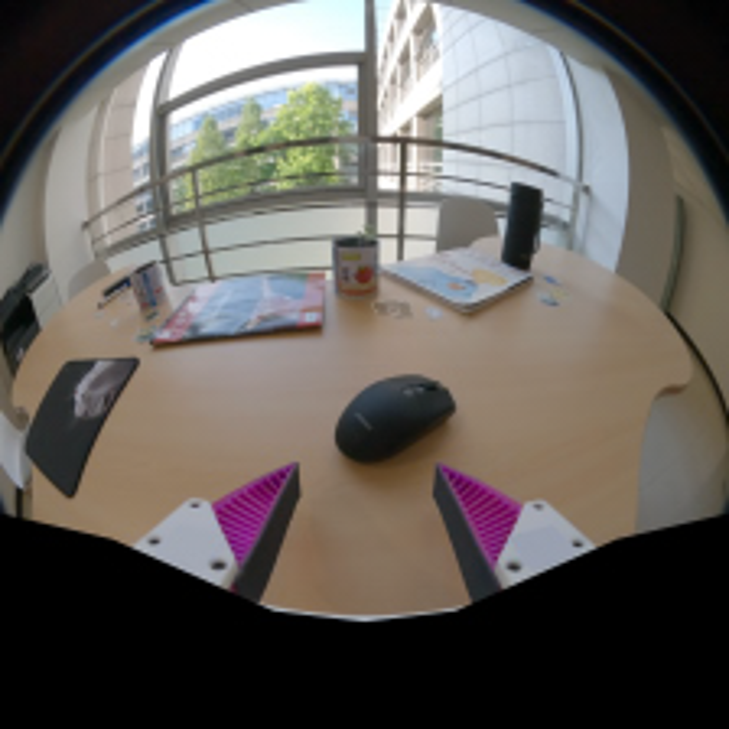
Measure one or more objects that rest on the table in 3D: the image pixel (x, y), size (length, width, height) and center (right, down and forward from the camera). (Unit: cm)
- black computer mouse: [388, 414]; [10.0, 5.1, 3.7]; [2.5, 4.5, 23.2] cm

